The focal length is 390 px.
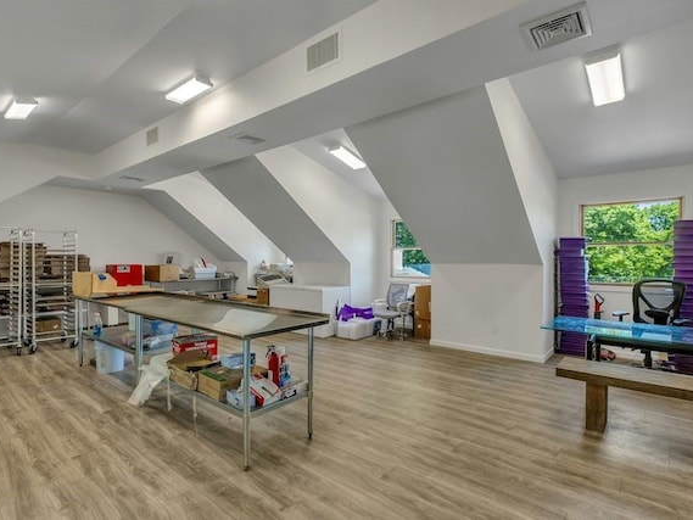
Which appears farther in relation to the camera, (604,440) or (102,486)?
(604,440)

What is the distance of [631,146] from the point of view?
176 inches

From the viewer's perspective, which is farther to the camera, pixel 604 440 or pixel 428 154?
pixel 428 154

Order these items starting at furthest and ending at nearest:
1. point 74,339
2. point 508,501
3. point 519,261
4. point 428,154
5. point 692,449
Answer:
1. point 74,339
2. point 519,261
3. point 428,154
4. point 692,449
5. point 508,501

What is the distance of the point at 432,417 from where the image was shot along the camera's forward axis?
3.18 m

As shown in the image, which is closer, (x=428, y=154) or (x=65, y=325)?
(x=428, y=154)

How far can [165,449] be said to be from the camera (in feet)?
8.76

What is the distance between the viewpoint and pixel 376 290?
292 inches

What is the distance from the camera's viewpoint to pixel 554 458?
2.52m

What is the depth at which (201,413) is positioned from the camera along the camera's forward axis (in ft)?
10.8

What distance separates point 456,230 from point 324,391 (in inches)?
99.5

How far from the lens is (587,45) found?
7.39 ft

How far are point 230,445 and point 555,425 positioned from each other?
8.07 ft

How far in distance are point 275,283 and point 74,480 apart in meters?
5.24

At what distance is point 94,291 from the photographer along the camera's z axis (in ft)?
15.2

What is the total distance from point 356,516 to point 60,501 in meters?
1.59

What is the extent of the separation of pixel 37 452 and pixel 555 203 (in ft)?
20.3

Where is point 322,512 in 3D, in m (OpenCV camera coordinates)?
(-0.12, 1.30, 2.01)

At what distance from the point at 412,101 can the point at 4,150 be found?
17.7 feet

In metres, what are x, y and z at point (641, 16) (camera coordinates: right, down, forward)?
(1.51, -1.25, 1.96)

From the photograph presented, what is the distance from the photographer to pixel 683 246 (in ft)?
14.2

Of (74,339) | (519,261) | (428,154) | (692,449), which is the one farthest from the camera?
(74,339)

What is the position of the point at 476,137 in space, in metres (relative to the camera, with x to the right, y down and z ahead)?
(1.21, -1.14, 3.59)
